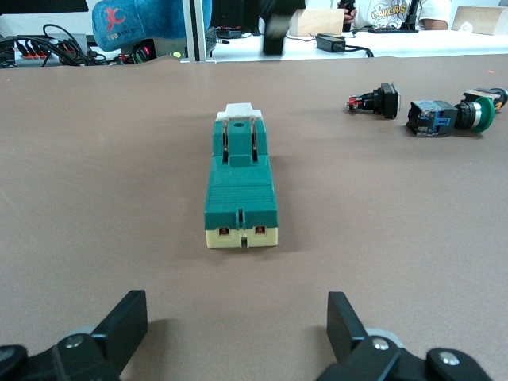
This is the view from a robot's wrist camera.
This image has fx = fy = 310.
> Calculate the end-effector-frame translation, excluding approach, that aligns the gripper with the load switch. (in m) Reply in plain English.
0.001 m to the right and 0.061 m up, then it's aligned.
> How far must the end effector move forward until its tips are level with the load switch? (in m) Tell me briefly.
Something like 0.034 m.
